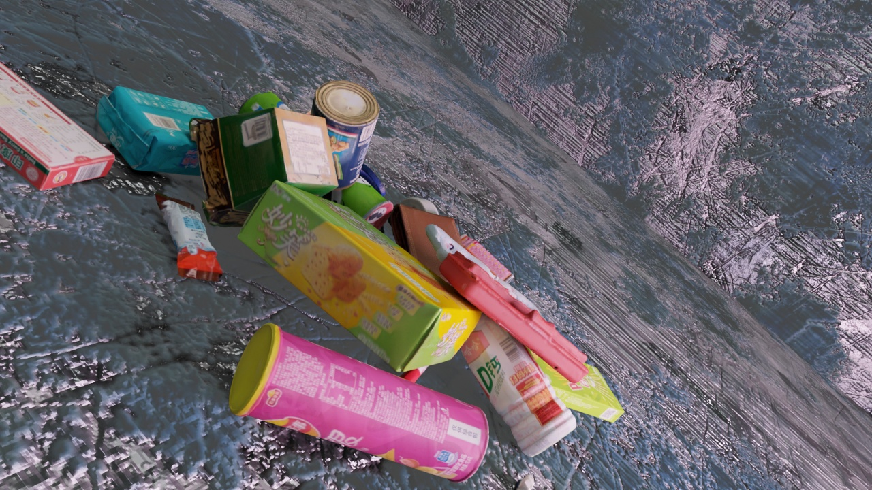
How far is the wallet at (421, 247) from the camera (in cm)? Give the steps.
Edge pixels: (397, 204), (457, 244)
Physical size across the view: about 9.6 cm
Apparent size = sqrt((457 - 397)^2 + (244 - 204)^2) = 72 px
Focal length: about 630 px
Depth = focal length * physical size / apparent size = 630 * 9.6 / 72 = 84.0 cm
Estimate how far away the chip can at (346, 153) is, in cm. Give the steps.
Edge pixels: (248, 98), (383, 227)
Physical size across the view: about 24.5 cm
Apparent size = sqrt((383 - 248)^2 + (227 - 98)^2) = 187 px
Depth = focal length * physical size / apparent size = 630 * 24.5 / 187 = 82.5 cm
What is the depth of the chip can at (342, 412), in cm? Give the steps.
Edge pixels: (239, 365), (488, 446)
Physical size across the view: about 21.5 cm
Apparent size = sqrt((488 - 239)^2 + (446 - 365)^2) = 262 px
Depth = focal length * physical size / apparent size = 630 * 21.5 / 262 = 51.7 cm
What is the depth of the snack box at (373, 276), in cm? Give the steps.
Edge pixels: (261, 196), (454, 356)
Physical size across the view: about 25.0 cm
Apparent size = sqrt((454 - 261)^2 + (356 - 196)^2) = 251 px
Depth = focal length * physical size / apparent size = 630 * 25.0 / 251 = 62.7 cm
